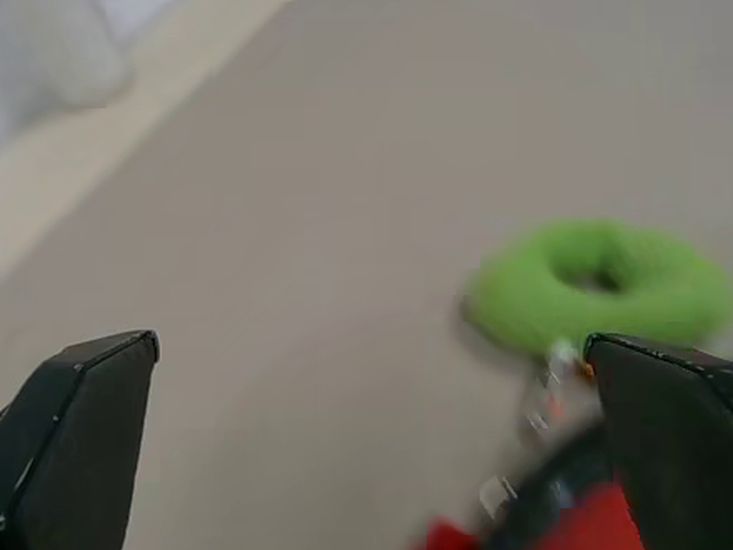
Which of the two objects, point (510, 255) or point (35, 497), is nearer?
point (35, 497)

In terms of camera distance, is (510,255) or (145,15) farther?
(145,15)

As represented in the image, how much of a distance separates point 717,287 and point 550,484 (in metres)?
0.084

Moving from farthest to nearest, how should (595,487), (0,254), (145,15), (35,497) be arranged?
(145,15), (0,254), (595,487), (35,497)

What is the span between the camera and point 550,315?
0.209m

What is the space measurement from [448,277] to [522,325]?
4.6cm

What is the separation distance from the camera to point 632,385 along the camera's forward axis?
0.304 ft

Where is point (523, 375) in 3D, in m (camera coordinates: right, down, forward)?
(0.049, 0.032, 0.209)

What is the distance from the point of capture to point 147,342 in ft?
0.325

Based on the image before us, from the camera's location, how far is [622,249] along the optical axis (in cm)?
22.6

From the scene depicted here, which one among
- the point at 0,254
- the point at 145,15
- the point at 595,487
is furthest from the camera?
the point at 145,15

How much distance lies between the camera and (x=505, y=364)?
0.215 metres

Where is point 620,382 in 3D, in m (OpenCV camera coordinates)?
(0.036, 0.016, 0.097)

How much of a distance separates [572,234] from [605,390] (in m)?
0.143

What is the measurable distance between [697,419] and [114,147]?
0.477m

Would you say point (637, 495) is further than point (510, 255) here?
No

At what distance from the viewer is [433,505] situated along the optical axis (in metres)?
0.182

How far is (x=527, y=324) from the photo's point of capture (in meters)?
0.212

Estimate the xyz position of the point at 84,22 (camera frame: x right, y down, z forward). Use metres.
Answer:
(-0.229, -0.205, 0.523)

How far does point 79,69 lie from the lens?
53.9 centimetres

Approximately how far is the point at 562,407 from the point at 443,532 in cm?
5.2

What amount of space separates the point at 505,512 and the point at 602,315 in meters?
0.073

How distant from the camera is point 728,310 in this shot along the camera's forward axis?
7.95 inches
